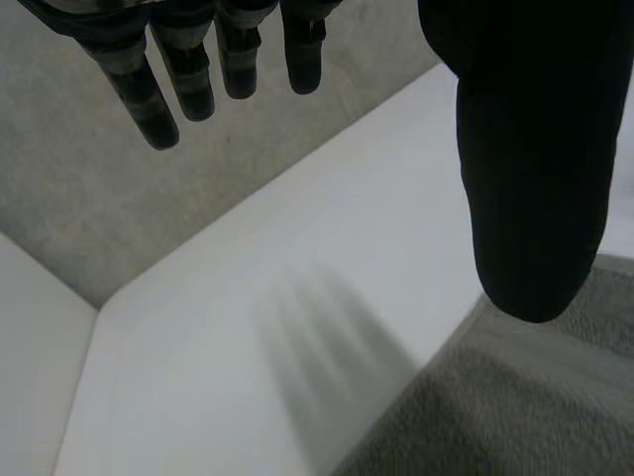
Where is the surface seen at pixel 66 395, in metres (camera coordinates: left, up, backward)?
(0.308, -0.189, -0.472)

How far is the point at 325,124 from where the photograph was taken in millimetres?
697

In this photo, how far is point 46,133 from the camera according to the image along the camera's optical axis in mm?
559

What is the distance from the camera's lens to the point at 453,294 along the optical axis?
0.305 metres

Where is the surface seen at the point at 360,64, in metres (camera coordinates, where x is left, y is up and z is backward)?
(-0.074, 0.309, -0.678)

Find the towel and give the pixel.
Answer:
(525,397)

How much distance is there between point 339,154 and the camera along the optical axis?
642 mm

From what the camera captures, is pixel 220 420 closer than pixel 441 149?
Yes

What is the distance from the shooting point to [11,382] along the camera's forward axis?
1.364ft

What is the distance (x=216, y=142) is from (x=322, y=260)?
0.326 m

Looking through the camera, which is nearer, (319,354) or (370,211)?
(319,354)

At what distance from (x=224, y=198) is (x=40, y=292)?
0.308 m

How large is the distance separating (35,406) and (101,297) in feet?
0.893

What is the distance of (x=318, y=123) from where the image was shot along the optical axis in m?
0.692

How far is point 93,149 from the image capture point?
0.587 m

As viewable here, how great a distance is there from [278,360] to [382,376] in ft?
0.361

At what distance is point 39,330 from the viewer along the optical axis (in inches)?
19.91

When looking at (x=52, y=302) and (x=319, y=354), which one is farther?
(x=52, y=302)
